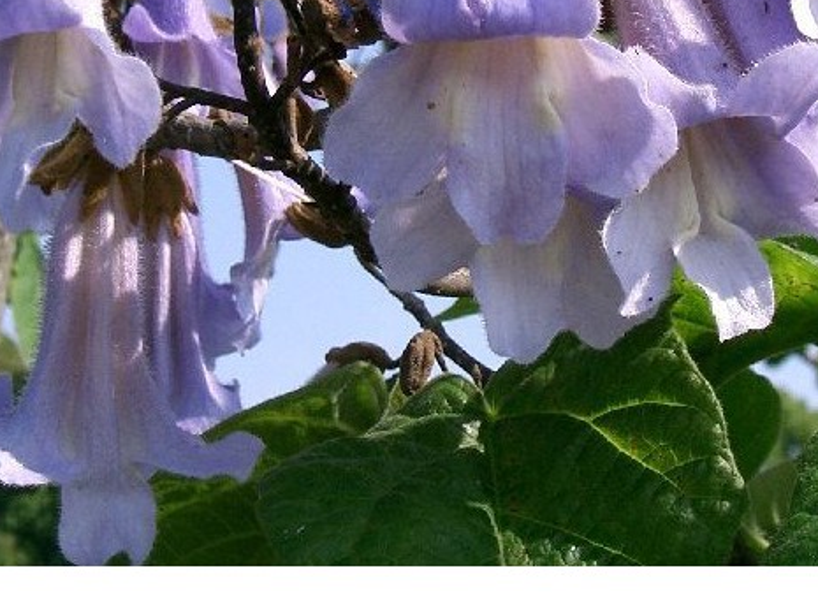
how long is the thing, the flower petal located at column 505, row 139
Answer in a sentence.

I'd say 2 centimeters.

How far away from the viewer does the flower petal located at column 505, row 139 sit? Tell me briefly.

30 centimeters.

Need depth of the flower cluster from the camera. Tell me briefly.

Roughly 31 centimeters from the viewpoint.

